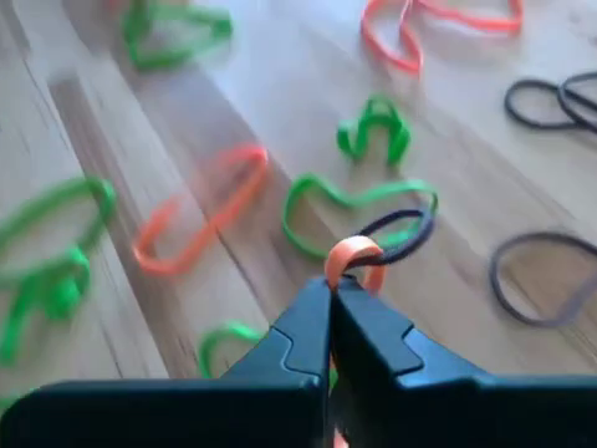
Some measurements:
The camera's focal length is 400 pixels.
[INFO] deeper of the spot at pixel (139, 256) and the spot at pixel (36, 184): spot at pixel (36, 184)
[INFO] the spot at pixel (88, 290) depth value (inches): 7.1
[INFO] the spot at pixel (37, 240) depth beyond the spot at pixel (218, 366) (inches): 1.5
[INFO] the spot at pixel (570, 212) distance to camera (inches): 6.7
